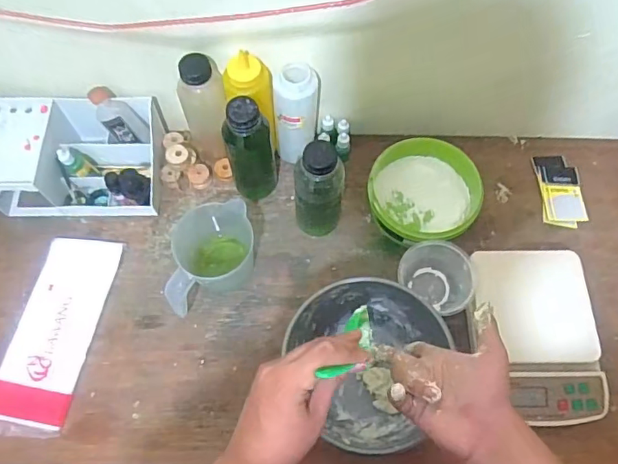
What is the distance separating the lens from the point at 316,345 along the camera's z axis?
42.0 centimetres

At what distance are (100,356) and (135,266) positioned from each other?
13.1 centimetres

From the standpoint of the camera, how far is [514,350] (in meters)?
0.65

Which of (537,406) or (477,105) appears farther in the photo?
(477,105)

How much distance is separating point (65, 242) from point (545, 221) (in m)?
0.71

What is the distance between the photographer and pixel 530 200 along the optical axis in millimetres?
766

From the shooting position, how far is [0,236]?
0.74 metres

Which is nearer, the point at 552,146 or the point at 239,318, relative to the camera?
the point at 239,318

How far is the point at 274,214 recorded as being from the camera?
2.496 feet

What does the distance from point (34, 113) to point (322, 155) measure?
456 mm

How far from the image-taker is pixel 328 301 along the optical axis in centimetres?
64.4

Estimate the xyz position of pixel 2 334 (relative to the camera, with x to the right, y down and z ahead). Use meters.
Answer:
(-0.422, 0.141, 0.698)

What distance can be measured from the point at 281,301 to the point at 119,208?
285 mm

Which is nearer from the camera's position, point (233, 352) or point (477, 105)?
point (233, 352)

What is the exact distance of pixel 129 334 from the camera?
0.69m

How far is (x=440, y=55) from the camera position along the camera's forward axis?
0.78 m

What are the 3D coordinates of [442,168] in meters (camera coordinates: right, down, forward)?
(0.200, -0.095, 0.763)

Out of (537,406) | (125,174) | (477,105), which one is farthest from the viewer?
(477,105)

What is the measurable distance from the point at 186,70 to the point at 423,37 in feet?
1.18

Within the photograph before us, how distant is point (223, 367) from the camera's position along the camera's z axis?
0.68 m

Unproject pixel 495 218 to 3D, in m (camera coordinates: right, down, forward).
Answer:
(0.279, -0.021, 0.758)

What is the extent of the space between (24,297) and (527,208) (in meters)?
0.74

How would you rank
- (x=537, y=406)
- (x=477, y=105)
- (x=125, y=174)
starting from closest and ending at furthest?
(x=537, y=406) → (x=125, y=174) → (x=477, y=105)
